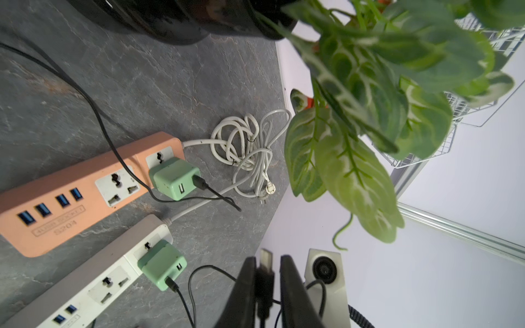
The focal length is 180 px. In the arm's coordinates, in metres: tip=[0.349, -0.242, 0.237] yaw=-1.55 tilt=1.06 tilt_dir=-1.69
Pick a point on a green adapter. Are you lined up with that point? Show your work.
Green adapter: at (162, 264)
Where the gripper would land if it went straight down: (76, 153)
Error right in the image ≈ 0.001 m
Error up in the image ≈ -0.139 m
Image right, in the arm's axes = (cos(yaw), sin(yaw)) = (cos(-1.55), sin(-1.55)) = (0.021, -1.000)
Image up, in the arm's axes = (-sin(yaw), cos(yaw)) = (1.000, 0.021)
Move = error right × image right + error up × image up = 0.001 × (0.021, -1.000) + (-0.139) × (1.000, 0.021) = (-0.139, -0.004) m
Goal = tip + move = (0.349, -0.242) + (-0.139, -0.004) = (0.210, -0.246) m
Length of the move = √((-0.139)² + (-0.004)²) = 0.139 m
Lined up (within 0.02 m)? 0.139 ≥ 0.02, so no
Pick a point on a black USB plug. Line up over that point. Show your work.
Black USB plug: at (265, 275)
Where the gripper would land if it went straight down: (76, 153)
Error right in the image ≈ -0.011 m (measured parallel to the ground, though from here the point appears right of the landing spot)
Error up in the image ≈ 0.015 m (measured parallel to the ground, though from here the point appears below the landing spot)
Image right, in the arm's axes = (cos(yaw), sin(yaw)) = (cos(-1.55), sin(-1.55)) = (0.021, -1.000)
Image up, in the arm's axes = (-sin(yaw), cos(yaw)) = (1.000, 0.021)
Move = error right × image right + error up × image up = -0.011 × (0.021, -1.000) + 0.015 × (1.000, 0.021) = (0.015, 0.011) m
Goal = tip + move = (0.349, -0.242) + (0.015, 0.011) = (0.364, -0.231) m
Length of the move = √(0.015² + 0.011²) = 0.019 m
Already lined up (within 0.02 m)? 0.019 < 0.02, so yes
